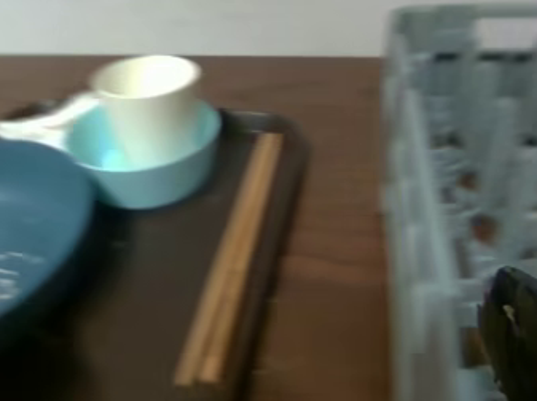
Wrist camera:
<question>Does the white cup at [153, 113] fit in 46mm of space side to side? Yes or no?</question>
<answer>No</answer>
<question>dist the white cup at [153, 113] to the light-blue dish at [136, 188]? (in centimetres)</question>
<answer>Around 5.5cm</answer>
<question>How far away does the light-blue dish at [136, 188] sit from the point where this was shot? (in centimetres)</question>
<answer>Around 36.5cm</answer>
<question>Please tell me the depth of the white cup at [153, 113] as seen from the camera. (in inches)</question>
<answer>Around 14.0in</answer>
